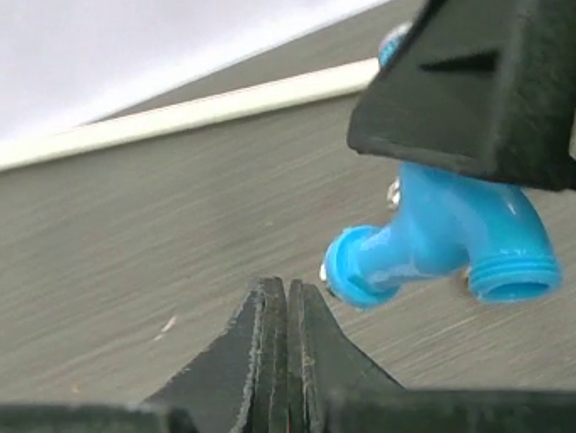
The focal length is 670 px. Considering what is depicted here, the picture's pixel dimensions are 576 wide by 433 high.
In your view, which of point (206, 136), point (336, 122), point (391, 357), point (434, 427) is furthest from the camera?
point (206, 136)

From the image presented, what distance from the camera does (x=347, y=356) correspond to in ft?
0.329

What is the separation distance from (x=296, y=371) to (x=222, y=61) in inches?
26.97

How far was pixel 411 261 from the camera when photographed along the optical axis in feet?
0.591

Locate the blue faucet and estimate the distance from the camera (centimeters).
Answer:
(433, 242), 16.5 centimeters

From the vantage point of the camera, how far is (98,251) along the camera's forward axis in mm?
560

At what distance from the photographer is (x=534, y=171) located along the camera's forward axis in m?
0.115

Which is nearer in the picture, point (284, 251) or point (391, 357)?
point (391, 357)

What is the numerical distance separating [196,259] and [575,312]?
10.75 inches

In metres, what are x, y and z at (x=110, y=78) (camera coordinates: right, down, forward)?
(-0.196, -0.153, 0.738)

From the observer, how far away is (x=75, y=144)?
66.4cm

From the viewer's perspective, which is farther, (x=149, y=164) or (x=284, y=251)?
(x=149, y=164)

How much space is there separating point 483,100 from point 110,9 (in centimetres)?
63.0

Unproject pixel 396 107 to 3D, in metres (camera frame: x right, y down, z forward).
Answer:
(0.027, -0.027, 0.166)

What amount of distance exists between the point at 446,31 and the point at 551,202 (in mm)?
333

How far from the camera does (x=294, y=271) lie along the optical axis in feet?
1.557

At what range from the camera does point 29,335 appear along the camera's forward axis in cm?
51.0

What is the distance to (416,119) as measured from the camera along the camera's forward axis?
0.158 metres
